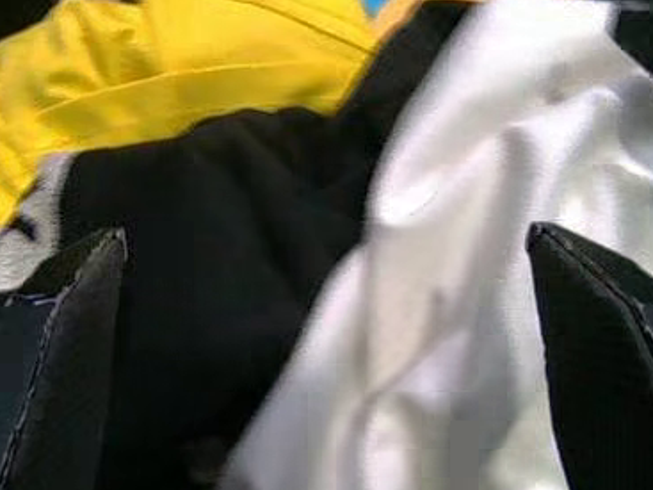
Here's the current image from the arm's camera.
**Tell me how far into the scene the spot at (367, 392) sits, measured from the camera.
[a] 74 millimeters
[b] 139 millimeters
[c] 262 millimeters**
b

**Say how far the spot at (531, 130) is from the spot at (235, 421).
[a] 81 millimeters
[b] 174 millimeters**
a

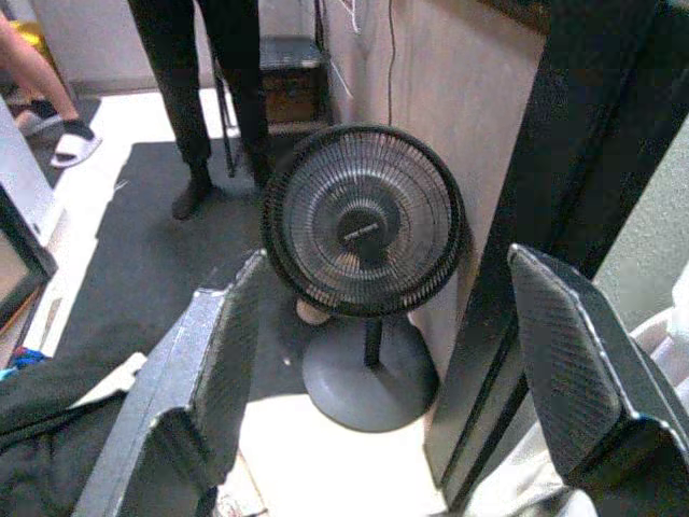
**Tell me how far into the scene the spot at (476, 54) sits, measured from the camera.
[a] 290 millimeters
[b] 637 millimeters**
b

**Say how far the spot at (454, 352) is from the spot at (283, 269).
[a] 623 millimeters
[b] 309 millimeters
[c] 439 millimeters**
b

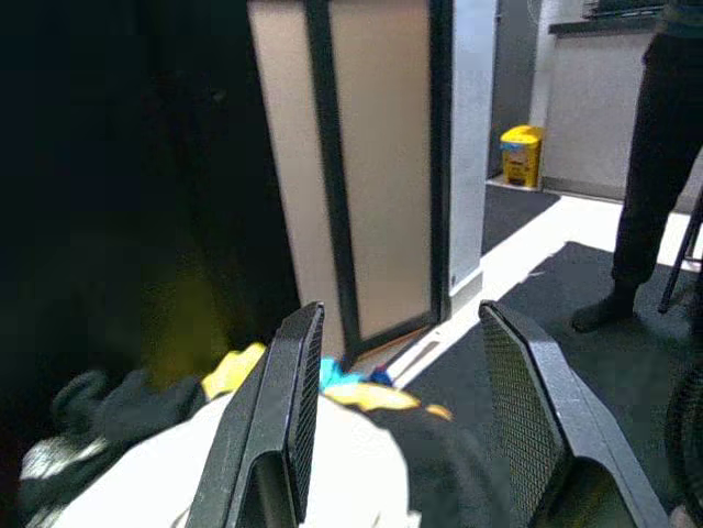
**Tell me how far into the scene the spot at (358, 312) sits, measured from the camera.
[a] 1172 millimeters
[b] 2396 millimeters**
a

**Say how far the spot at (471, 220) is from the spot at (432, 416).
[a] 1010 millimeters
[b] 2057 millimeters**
a

